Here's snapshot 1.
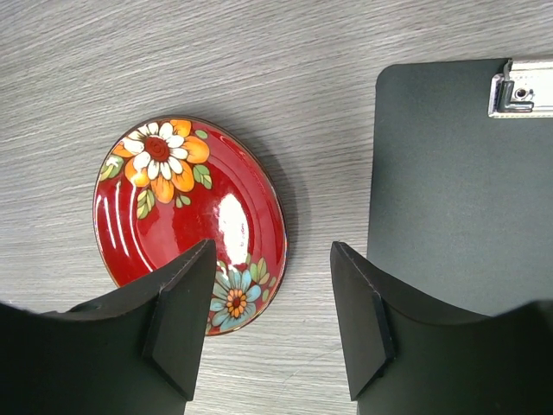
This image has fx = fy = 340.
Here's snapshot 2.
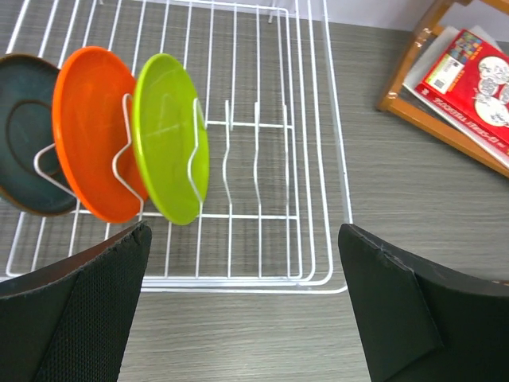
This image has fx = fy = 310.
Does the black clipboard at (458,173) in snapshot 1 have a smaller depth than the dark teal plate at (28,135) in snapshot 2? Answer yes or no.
Yes.
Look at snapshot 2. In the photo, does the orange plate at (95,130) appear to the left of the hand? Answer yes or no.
Yes.
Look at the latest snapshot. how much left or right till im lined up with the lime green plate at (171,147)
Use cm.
left by 6.5
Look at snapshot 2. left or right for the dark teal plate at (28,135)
left
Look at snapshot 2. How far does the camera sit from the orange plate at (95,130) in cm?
25.2
